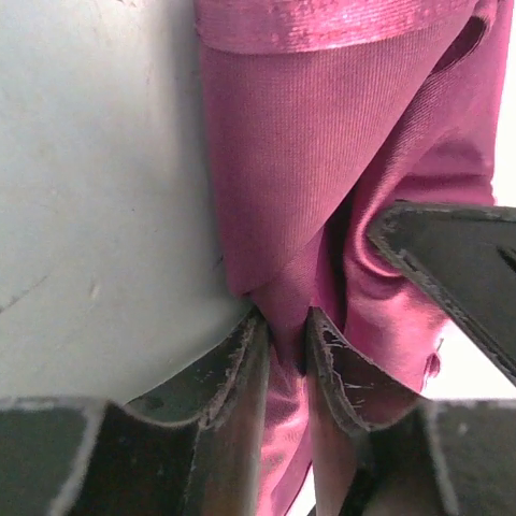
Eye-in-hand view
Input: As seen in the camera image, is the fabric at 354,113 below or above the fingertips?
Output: above
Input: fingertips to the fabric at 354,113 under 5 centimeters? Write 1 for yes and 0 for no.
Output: 0
